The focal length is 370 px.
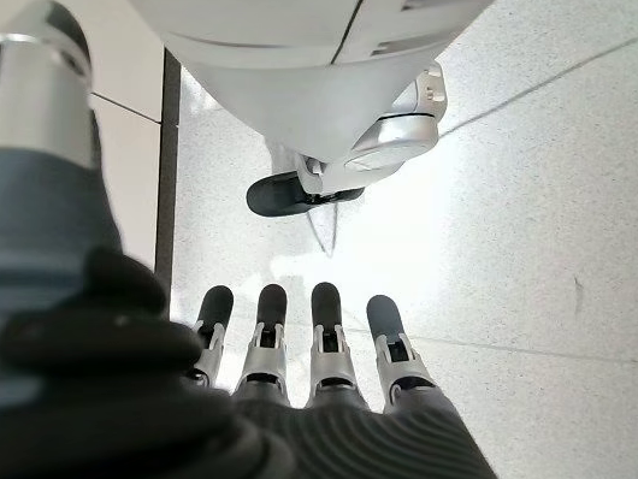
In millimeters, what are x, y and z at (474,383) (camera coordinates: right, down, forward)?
(226, 210, 600)

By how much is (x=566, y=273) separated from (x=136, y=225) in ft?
1.968

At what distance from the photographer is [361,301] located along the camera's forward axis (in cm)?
60.1

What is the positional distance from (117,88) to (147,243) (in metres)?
0.201

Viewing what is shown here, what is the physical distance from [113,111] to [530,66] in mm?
563

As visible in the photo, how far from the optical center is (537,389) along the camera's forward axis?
0.597 meters

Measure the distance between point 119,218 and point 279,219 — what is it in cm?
23.7

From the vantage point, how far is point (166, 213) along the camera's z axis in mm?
577

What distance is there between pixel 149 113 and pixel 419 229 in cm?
41.9

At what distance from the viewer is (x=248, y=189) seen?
1.940 feet

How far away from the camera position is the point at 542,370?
595 mm

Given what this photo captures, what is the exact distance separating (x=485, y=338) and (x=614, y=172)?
29.2cm

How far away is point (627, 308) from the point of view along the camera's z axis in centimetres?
58.6

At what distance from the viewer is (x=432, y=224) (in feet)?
1.926

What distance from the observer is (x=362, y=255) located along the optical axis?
0.596 metres

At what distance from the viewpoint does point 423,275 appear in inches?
23.36

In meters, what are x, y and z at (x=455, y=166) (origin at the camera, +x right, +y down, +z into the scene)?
(0.200, -0.109, 0.580)

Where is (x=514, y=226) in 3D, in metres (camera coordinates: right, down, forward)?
(0.281, -0.020, 0.582)
